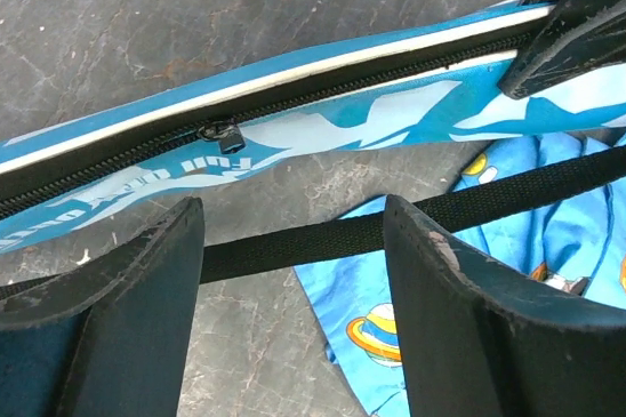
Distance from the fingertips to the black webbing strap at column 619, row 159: 0.140 m.
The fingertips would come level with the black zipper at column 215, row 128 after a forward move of 0.024 m.
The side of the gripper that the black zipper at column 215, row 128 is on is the left.
